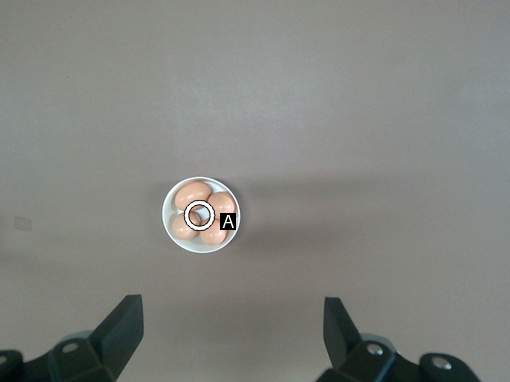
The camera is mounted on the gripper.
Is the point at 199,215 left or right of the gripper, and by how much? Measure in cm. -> left by 7.7 cm
